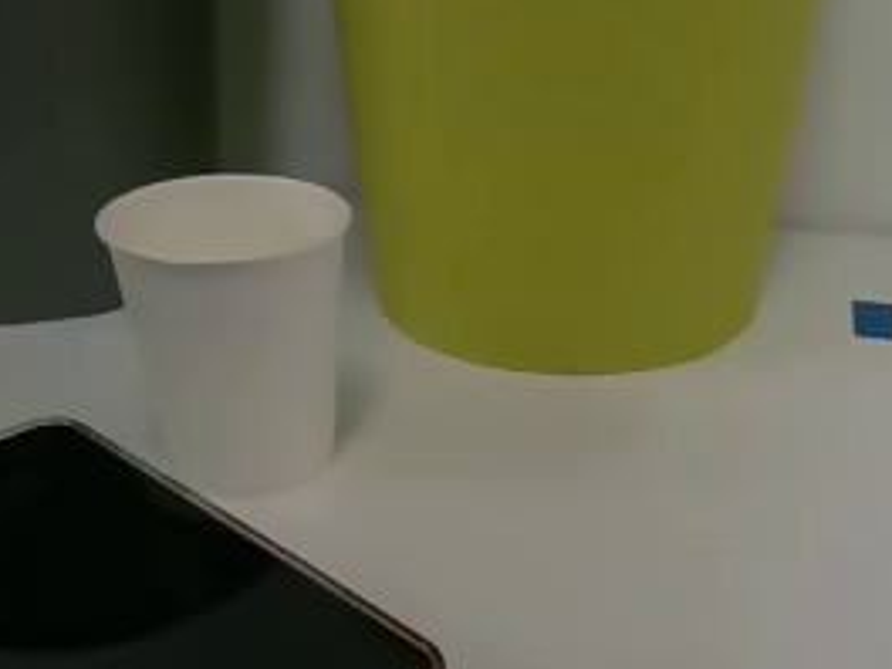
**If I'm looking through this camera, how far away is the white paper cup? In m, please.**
0.361 metres

